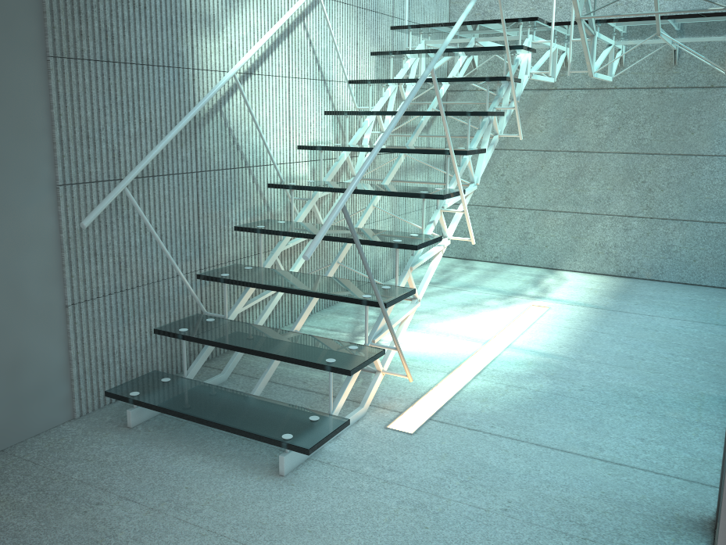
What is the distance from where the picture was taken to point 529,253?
486 centimetres

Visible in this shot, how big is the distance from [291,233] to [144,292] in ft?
1.98

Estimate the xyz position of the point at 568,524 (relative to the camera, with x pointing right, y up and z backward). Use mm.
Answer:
(532, -651, -1826)

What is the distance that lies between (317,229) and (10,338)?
118cm

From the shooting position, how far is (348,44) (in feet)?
12.1

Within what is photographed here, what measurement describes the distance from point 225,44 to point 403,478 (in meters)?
1.86

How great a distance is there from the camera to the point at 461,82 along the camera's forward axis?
330cm

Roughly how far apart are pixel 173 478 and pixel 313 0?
236 centimetres

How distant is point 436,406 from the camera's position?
254 cm

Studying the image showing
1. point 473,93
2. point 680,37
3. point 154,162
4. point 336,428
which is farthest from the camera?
point 473,93

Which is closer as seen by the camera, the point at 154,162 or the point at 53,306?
the point at 53,306

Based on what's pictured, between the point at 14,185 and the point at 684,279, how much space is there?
387 cm

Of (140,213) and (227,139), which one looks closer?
(140,213)

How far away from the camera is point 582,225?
465 cm

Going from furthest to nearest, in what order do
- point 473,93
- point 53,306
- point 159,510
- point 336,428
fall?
point 473,93 → point 53,306 → point 336,428 → point 159,510

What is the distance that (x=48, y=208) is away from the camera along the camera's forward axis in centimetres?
221

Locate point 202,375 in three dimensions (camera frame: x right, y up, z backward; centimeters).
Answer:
(-65, -42, -281)

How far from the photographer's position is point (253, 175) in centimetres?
310

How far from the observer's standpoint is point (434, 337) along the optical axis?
3320 mm

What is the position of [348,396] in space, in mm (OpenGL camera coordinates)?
(-53, -465, -2614)

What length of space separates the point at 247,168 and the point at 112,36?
34.1 inches

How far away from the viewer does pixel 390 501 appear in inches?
75.6

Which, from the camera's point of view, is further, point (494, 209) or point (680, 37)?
point (494, 209)
